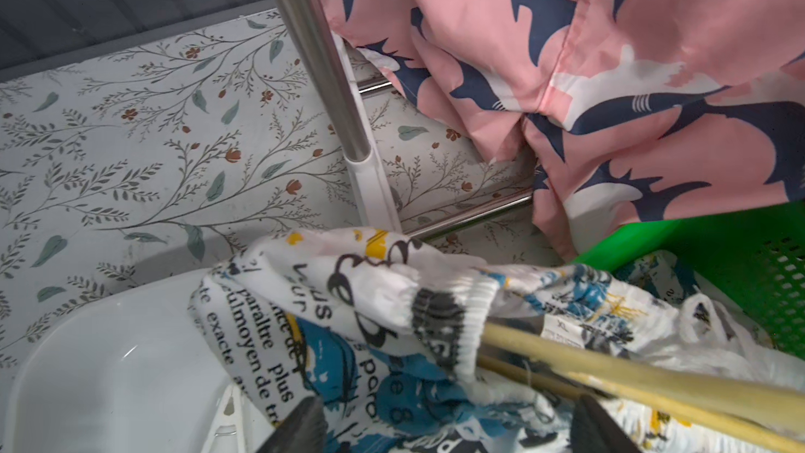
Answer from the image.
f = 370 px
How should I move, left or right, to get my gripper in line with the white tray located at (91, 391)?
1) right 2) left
2

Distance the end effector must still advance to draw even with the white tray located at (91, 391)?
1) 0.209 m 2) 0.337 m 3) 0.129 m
3

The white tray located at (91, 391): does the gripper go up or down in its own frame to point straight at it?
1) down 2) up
1

